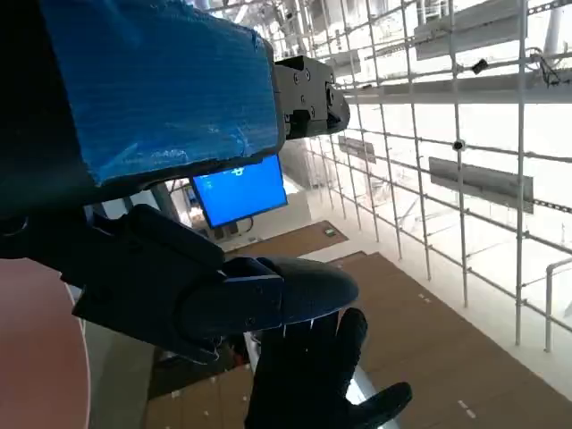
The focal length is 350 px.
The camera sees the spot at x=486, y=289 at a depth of 9 ft.
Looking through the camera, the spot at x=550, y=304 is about 8 ft away.
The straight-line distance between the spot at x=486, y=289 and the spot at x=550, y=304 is 2 ft.
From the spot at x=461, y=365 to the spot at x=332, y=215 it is 9 ft.
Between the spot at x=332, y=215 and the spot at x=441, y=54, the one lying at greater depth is the spot at x=332, y=215.
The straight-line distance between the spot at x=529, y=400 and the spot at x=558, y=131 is 5 ft.
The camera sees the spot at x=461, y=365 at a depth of 7 ft.
